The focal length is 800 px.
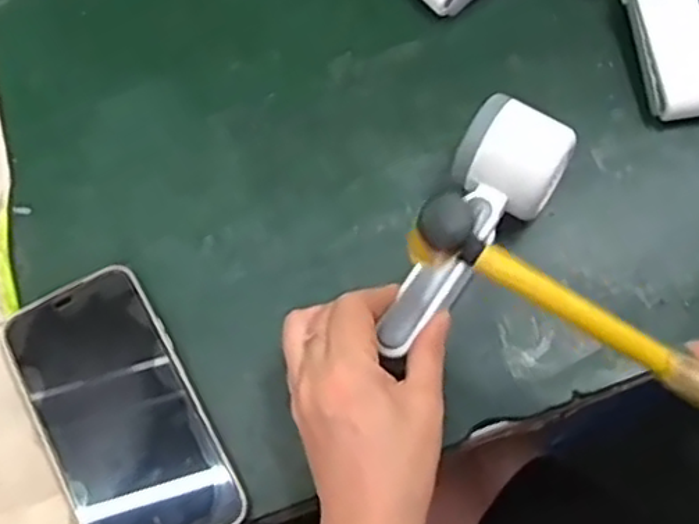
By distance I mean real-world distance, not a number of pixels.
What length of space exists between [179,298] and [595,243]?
243 millimetres

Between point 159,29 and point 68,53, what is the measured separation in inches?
2.34

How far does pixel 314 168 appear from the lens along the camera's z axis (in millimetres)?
489

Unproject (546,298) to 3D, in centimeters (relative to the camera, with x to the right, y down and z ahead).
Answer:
(8.5, 1.6, 34.0)

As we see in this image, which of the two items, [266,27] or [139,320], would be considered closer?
[139,320]

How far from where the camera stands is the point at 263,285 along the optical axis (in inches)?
18.45

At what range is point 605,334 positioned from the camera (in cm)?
33.8

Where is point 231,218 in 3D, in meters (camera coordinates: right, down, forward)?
(-0.070, -0.026, 0.483)

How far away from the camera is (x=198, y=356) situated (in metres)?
0.455

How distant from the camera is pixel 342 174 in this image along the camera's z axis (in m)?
0.487

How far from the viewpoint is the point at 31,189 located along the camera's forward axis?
50.0 cm

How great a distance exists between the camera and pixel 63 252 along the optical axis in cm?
48.0

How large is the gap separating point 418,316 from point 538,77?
0.196 metres

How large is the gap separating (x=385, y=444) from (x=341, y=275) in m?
0.131

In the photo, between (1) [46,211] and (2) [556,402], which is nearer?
(2) [556,402]

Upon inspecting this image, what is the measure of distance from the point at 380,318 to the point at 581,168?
0.171 m

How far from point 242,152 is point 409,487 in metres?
0.237

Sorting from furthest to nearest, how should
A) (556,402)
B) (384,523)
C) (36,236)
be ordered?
(36,236), (556,402), (384,523)

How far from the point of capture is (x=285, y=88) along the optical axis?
0.512m

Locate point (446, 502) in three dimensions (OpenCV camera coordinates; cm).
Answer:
(7.3, 18.0, 59.8)

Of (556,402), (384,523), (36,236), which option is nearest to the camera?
(384,523)

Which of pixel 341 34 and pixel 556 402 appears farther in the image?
pixel 341 34

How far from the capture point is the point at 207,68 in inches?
20.57
